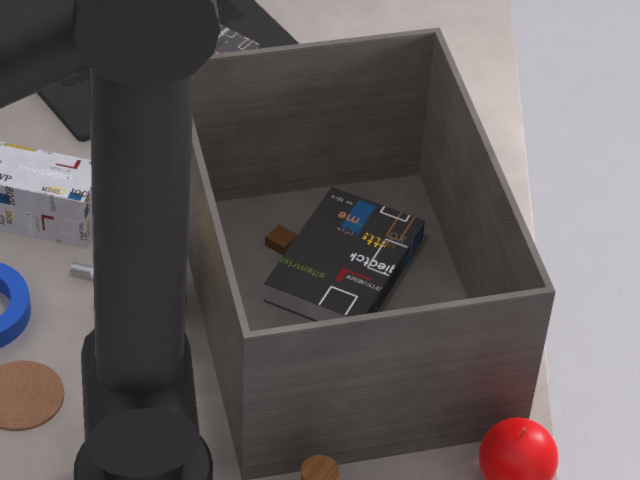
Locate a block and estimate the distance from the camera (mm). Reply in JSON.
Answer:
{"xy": [280, 239], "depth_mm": 1916}

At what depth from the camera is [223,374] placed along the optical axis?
173.5cm

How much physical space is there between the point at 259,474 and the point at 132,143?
509 millimetres

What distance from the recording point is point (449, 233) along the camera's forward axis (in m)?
1.92

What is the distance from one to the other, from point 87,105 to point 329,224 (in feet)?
1.19

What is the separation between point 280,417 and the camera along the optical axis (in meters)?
1.64

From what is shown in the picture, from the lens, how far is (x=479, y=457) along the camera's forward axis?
66.46 inches

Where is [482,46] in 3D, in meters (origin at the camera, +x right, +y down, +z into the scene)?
(0.210, -0.251, 2.194)

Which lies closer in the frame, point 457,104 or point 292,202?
point 457,104

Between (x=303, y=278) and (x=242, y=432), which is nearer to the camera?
(x=242, y=432)

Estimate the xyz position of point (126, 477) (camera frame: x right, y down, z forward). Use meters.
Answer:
(-0.185, 0.227, 1.619)

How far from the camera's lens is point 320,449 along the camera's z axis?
5.562 feet

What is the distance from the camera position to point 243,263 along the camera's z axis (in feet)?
6.25

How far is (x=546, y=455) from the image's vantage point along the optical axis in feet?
5.45

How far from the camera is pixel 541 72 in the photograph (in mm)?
3393

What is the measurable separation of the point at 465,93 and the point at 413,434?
36.5 cm

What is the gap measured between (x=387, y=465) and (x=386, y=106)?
0.43 meters

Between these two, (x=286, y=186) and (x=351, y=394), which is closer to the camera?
(x=351, y=394)
